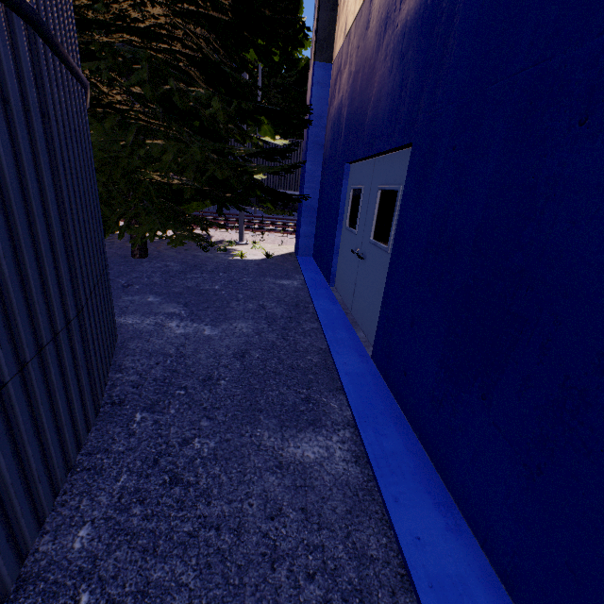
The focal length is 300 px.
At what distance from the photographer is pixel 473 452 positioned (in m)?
1.96

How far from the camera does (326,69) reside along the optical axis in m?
7.77

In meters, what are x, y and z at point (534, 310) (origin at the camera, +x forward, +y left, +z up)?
(1.57, -1.21, -0.05)

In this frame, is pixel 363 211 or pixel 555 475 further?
pixel 363 211

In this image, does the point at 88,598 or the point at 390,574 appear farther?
the point at 390,574

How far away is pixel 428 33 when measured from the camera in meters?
2.83

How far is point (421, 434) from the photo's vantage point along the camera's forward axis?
260 cm

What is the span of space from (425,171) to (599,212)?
5.58 ft

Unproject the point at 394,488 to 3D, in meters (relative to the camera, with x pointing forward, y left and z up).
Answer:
(2.18, -0.67, -1.35)

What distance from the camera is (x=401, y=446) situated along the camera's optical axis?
2557 mm

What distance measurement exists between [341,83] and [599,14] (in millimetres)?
6319

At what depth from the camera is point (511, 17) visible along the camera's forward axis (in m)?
1.83

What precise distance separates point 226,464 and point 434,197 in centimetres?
275

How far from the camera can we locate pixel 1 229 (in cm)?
147

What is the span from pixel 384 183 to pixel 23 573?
15.3 ft

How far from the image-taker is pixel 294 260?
9094 millimetres

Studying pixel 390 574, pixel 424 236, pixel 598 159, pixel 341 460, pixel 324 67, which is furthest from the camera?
pixel 324 67

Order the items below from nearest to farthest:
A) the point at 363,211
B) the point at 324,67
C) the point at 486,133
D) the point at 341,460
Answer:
1. the point at 486,133
2. the point at 341,460
3. the point at 363,211
4. the point at 324,67

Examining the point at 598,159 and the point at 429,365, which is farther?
the point at 429,365

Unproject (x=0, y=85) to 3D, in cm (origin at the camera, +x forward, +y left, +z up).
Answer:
(147, 147, 105)

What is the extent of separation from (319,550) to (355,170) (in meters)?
5.43

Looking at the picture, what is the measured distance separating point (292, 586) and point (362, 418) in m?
1.43

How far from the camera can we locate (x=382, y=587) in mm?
1661
